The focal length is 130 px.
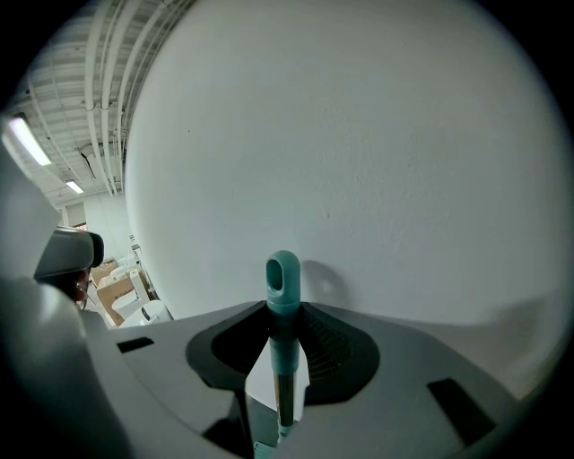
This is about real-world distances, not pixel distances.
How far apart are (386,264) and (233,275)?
0.130m

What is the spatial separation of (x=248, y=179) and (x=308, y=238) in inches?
2.46

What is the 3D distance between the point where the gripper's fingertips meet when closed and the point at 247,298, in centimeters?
4.1

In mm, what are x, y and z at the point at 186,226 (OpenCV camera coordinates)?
(-131, -5, 155)

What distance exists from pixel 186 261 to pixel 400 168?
25.8 cm

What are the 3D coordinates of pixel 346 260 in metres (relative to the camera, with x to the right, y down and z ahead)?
(0.036, 0.018, 0.076)

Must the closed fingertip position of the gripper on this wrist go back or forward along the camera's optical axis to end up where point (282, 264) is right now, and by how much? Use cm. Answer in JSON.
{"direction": "back", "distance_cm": 1.9}

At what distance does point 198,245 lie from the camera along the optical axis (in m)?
0.149

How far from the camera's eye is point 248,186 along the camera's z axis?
0.098 metres

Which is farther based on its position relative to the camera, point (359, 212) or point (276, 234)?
point (276, 234)

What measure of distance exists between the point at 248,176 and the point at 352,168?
7.2 cm

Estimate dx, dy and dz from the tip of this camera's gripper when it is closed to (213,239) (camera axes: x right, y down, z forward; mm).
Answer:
(-71, -43, 26)

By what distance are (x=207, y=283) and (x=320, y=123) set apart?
8.06 inches

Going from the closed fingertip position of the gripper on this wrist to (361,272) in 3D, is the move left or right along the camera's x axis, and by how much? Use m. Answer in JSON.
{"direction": "right", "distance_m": 0.052}

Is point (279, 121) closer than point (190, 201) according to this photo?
Yes

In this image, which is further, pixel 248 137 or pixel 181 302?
pixel 181 302

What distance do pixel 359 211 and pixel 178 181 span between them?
0.214 metres

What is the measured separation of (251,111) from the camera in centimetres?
8.3

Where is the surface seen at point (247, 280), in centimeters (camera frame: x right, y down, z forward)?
(-3.6, 4.7, 12.0)

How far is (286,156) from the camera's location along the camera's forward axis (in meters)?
0.080

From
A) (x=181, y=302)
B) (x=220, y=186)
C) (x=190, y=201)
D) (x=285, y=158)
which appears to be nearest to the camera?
(x=285, y=158)

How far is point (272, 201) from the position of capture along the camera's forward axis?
92 mm

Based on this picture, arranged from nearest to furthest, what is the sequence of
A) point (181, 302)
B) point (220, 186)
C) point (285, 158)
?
point (285, 158)
point (220, 186)
point (181, 302)

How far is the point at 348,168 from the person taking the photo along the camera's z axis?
0.065m

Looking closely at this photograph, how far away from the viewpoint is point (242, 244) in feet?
0.374

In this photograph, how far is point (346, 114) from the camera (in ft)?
0.189

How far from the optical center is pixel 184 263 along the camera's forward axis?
183 millimetres
